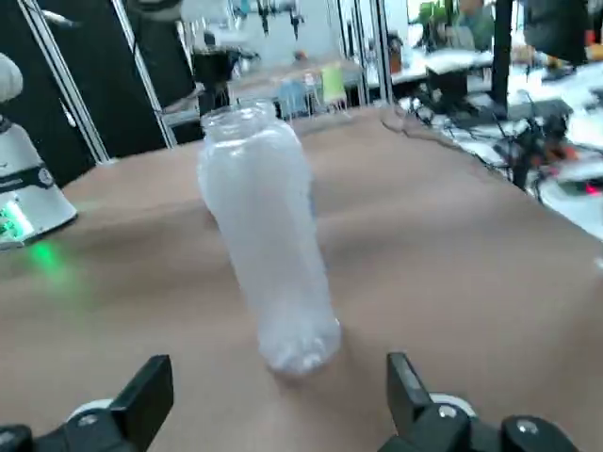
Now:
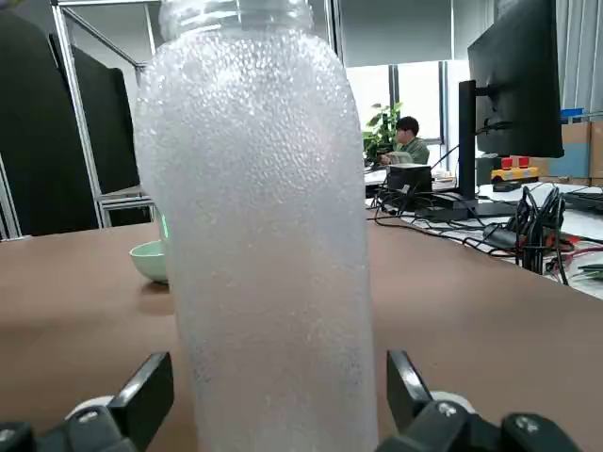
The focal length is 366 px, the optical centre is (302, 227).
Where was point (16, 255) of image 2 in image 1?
[109, 180]
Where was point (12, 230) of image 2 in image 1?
[101, 154]
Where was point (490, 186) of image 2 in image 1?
[541, 74]
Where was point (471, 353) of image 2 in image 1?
[430, 258]
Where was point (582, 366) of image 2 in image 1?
[500, 267]
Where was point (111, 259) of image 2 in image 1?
[183, 181]
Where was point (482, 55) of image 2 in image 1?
out of view
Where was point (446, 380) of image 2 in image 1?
[404, 276]
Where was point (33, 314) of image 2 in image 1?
[141, 232]
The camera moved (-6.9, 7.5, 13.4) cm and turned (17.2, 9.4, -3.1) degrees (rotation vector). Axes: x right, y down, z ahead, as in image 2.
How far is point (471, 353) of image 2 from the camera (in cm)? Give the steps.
In image 1: (430, 258)
Lens distortion: small
Corrected for the turn = (430, 258) rotated by (-17.2, -9.4, 3.1) degrees = (367, 377)
Shift in x = 367 - 471 = -104 px
Pixels from centre = 367 - 302 = 65 px
Depth = (focal length × move right - pixels from centre × move ahead) / shift = (366 × (-6.9) - 65 × 13.4) / (-104) = (-2525.4 - 871) / (-104) = -3396.4 / (-104) = 32.7 cm
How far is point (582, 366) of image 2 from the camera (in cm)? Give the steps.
In image 1: (500, 267)
Lens distortion: small
Corrected for the turn = (500, 267) rotated by (-17.2, -9.4, 3.1) degrees = (435, 388)
Shift in x = 435 - 582 = -147 px
Pixels from centre = 435 - 302 = 133 px
Depth = (focal length × move right - pixels from centre × move ahead) / shift = (366 × (-6.9) - 133 × 13.4) / (-147) = (-2525.4 - 1782.2) / (-147) = -4307.6 / (-147) = 29.3 cm
